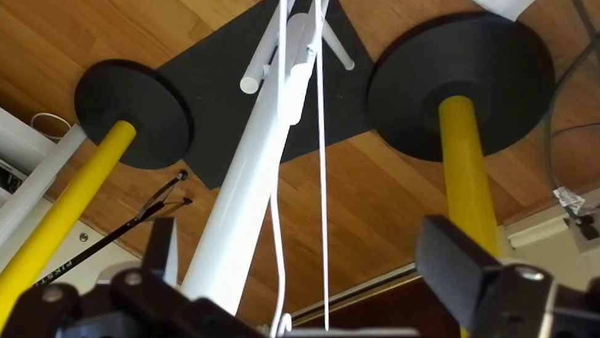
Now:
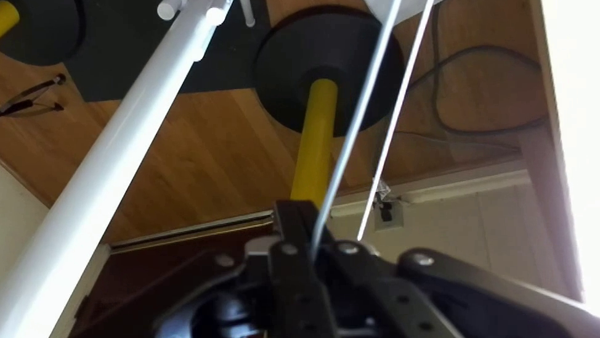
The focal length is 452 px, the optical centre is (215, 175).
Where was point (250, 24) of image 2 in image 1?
[350, 67]
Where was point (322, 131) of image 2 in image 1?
[468, 152]
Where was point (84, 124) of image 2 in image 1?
hidden
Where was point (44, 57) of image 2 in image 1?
[164, 159]
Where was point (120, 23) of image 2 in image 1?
[223, 108]
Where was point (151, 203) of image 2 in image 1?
[298, 273]
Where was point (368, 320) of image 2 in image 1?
on the gripper
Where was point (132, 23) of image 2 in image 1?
[233, 104]
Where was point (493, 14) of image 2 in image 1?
out of view
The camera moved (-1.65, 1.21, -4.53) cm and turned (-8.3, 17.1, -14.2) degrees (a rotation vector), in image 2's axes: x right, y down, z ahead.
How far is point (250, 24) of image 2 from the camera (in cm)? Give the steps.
Match in image 1: (350, 67)
Lens distortion: small
With the camera's turn undone = (350, 67) rotated by (8.3, -17.1, 14.2) degrees = (245, 23)
Disparity in x = 245 - 250 = -5 px, too small to triangulate
Depth by eye ≈ 106.4 cm
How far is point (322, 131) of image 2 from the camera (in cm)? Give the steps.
Match in image 1: (468, 152)
Lens distortion: small
With the camera's turn undone = (468, 152) rotated by (8.3, -17.1, 14.2) degrees = (320, 133)
Disparity in x = 320 - 322 = -2 px, too small to triangulate
Depth by eye ≈ 94.8 cm
